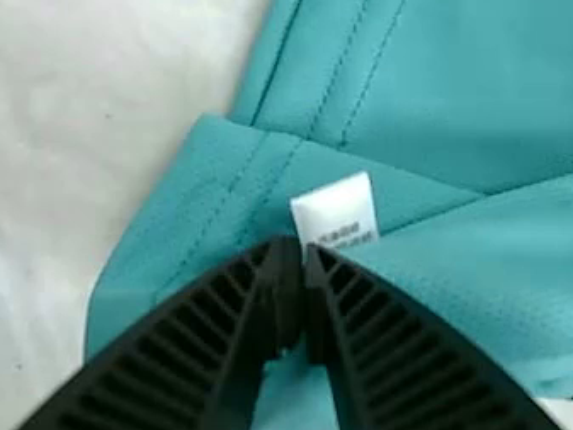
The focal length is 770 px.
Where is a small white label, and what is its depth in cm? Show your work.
Location: (335, 213)
Edge pixels: (294, 223), (373, 204)
Apparent size = √((373 − 294)² + (223 − 204)²) = 81 px
True size ≈ 1.7 cm
Depth = focal length × true size / apparent size = 770 × 1.7 / 81 = 16.2 cm
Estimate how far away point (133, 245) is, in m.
0.166
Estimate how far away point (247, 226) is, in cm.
16.2
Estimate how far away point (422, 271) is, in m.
0.152
